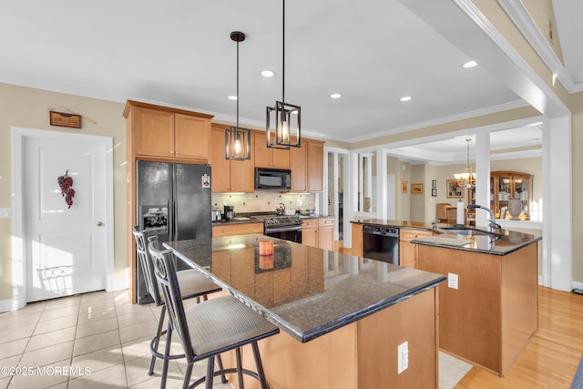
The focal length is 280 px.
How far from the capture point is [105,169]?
365 cm

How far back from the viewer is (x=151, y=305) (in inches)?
129

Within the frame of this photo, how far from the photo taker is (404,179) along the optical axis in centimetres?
910

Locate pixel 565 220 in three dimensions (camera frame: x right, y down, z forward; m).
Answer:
(3.48, 0.34, 3.55)

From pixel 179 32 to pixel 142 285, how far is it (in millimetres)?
2725

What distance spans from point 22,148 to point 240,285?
3.66m

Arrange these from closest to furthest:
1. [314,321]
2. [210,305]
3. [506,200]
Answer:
[314,321] < [210,305] < [506,200]

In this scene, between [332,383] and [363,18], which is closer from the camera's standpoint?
[332,383]

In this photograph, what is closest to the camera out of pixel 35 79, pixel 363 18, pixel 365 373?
pixel 365 373

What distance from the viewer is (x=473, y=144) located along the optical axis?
7375mm

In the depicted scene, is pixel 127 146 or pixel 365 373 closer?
pixel 365 373

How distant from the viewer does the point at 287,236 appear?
4.77m

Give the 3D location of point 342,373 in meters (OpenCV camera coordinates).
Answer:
(0.19, 0.66, 1.04)

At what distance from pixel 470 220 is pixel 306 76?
7574 millimetres

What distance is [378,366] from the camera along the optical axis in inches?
41.9

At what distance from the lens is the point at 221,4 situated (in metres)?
1.97

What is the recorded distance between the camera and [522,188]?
24.6ft

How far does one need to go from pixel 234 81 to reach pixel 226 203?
7.25 ft

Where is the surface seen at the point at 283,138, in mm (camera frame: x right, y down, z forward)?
(-52, -380, 1883)

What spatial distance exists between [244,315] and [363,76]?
2.83m

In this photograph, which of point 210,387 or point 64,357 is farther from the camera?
point 64,357

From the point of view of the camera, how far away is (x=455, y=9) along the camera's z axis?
4.70 ft

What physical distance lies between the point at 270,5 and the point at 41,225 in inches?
141
